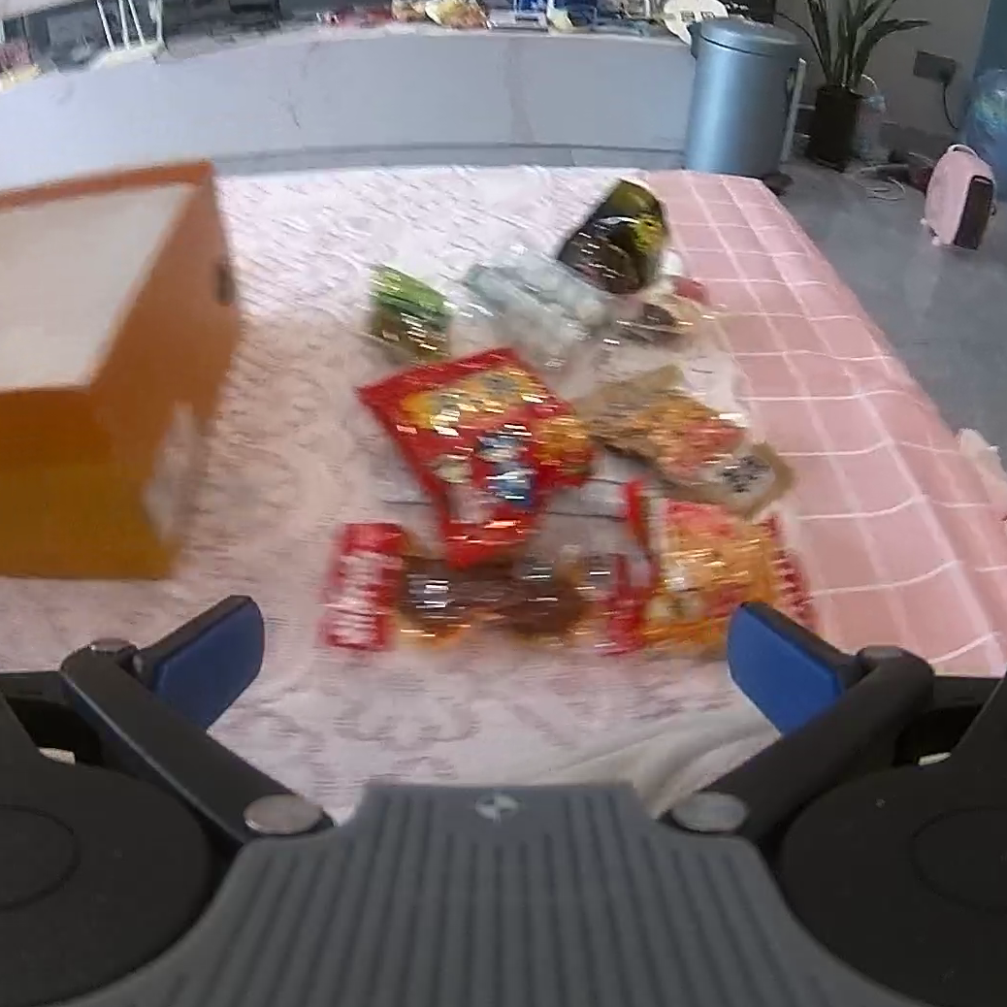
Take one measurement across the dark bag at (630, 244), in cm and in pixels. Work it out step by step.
Physical size ≈ 5.7 cm
Edges: (588, 215), (660, 265)
Apparent size = √((660 - 588)² + (265 - 215)²) = 88 px
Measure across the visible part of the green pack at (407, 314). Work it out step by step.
Physical size ≈ 4.8 cm
Edges: (370, 313), (452, 317)
Apparent size = √((452 - 370)² + (317 - 313)²) = 82 px
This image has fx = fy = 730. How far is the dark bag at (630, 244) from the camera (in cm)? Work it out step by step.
Distance from the camera = focal length × physical size / apparent size = 730 × 5.7 / 88 = 47.3 cm
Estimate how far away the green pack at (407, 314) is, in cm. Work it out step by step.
Distance from the camera = focal length × physical size / apparent size = 730 × 4.8 / 82 = 42.7 cm
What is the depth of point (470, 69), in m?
1.614
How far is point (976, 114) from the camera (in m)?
1.798
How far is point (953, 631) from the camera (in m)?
0.293
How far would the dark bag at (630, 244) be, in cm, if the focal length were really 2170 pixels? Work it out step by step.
Distance from the camera = focal length × physical size / apparent size = 2170 × 5.7 / 88 = 140.6 cm
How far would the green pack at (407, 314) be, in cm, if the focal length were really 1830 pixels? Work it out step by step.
Distance from the camera = focal length × physical size / apparent size = 1830 × 4.8 / 82 = 107.1 cm
